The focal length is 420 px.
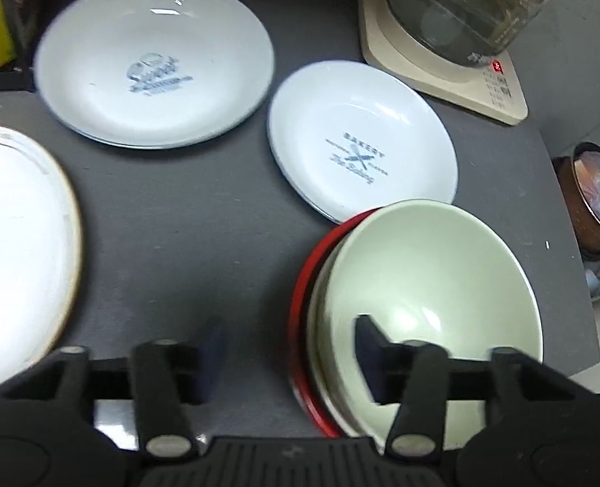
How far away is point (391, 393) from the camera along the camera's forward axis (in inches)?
4.28

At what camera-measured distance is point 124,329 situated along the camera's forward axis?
0.842 ft

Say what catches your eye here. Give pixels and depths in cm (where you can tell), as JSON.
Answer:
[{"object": "pale green bowl", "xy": [429, 294], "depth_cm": 27.9}, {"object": "grey counter", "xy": [184, 221], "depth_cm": 29.4}, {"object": "glass kettle", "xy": [469, 3]}, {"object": "red bowl", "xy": [300, 300], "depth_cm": 21.5}]

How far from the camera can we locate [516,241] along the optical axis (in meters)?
0.39

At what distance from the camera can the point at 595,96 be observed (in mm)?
721

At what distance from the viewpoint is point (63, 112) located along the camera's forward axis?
0.847ft

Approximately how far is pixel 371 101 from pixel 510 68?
0.25 meters

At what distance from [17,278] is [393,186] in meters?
0.30

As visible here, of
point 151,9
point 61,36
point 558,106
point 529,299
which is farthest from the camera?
point 558,106

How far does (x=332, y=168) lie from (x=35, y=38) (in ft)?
0.94

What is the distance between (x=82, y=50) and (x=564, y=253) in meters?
0.53

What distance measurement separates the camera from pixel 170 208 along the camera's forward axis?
0.965 ft

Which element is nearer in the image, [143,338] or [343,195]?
[143,338]

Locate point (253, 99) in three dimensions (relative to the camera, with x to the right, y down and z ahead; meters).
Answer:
(-0.035, -0.110, 0.306)

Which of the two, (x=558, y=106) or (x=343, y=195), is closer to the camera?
(x=343, y=195)

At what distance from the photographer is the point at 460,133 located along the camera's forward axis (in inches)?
16.45

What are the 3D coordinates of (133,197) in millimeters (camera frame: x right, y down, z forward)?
(-122, -33, 288)

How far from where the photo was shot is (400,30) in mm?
373
